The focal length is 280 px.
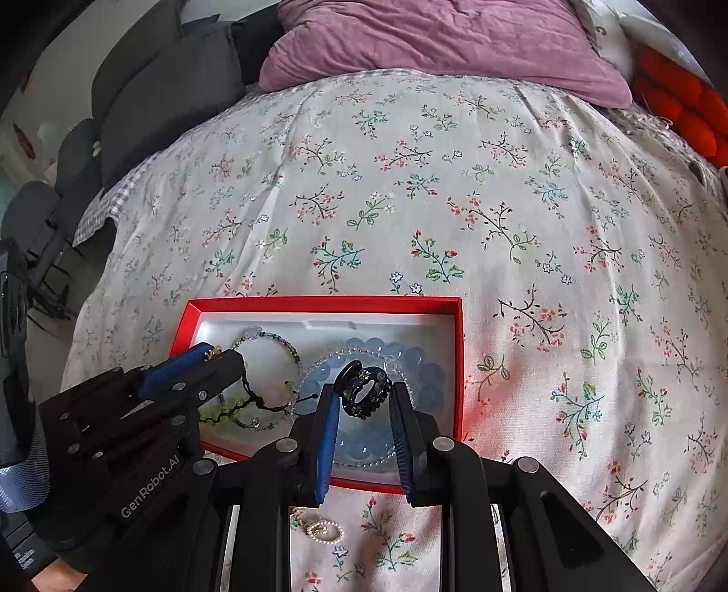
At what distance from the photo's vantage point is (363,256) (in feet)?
0.74

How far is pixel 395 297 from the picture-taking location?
140mm

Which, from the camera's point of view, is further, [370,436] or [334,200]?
[334,200]

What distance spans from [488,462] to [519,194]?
241 mm

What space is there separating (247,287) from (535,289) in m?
0.24

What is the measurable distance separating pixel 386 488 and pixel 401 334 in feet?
0.25

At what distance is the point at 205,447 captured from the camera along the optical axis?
0.413 feet

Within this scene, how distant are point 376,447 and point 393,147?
289 mm

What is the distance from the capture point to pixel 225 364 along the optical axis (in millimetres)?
140

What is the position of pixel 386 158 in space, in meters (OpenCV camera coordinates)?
(0.023, -0.174, 0.264)

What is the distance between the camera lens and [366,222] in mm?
237

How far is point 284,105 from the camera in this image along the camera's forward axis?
13.23 inches

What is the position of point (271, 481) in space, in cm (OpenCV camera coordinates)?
(-2.5, 4.3, 6.4)

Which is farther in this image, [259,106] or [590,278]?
[259,106]

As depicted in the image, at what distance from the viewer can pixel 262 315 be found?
0.552ft

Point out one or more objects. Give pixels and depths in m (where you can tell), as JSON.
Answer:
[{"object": "yellow-green bead bracelet", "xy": [223, 410]}, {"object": "purple flower", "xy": [253, 332], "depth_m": 0.169}, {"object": "red box", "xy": [318, 301], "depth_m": 0.152}, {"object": "blue bead bracelet", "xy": [409, 355]}, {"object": "black sparkly ring", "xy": [371, 402]}]

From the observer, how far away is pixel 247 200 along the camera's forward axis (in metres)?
0.28

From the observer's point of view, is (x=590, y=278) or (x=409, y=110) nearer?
(x=590, y=278)
